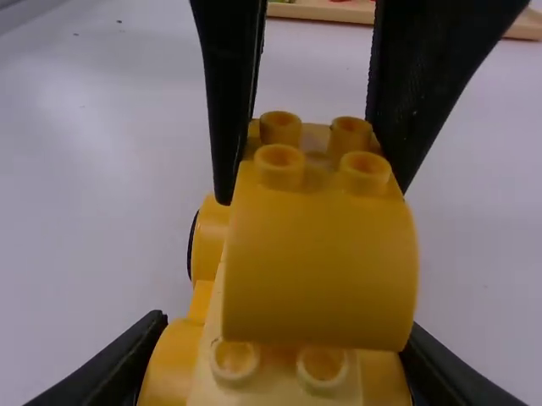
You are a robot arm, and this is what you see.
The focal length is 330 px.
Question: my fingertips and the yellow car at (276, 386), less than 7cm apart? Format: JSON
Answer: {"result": true}

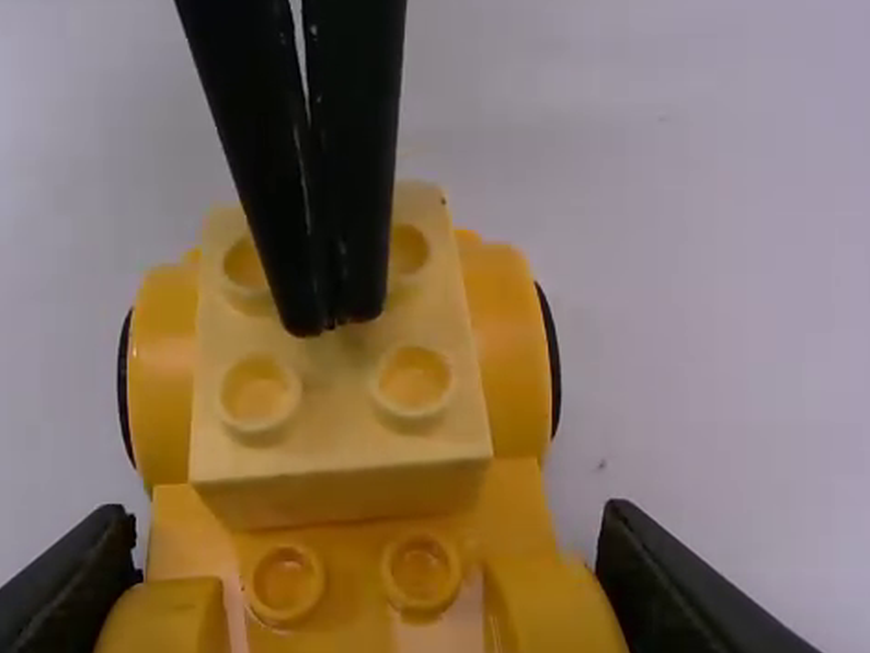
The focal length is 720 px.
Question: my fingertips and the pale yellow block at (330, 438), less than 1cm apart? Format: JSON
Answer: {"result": false}

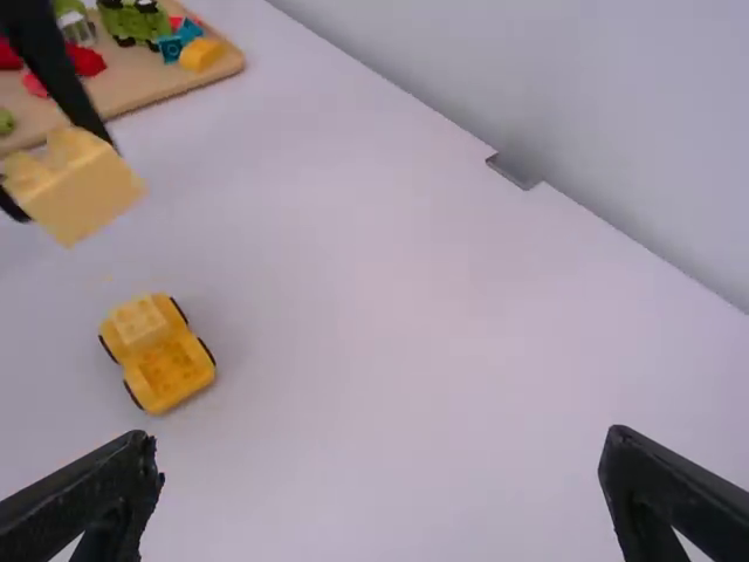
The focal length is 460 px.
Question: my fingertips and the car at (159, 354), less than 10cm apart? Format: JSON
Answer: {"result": false}

